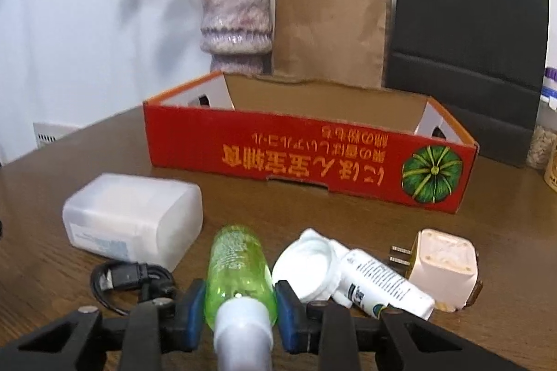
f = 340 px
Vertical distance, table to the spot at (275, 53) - 9.5 cm.
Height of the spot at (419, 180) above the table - 2.9 cm.
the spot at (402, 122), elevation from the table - 2.5 cm.
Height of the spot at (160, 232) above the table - 3.8 cm.
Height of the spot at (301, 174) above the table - 1.5 cm.
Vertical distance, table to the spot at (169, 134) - 4.1 cm.
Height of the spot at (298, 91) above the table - 5.0 cm.
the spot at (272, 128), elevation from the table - 5.8 cm.
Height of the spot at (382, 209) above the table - 0.0 cm.
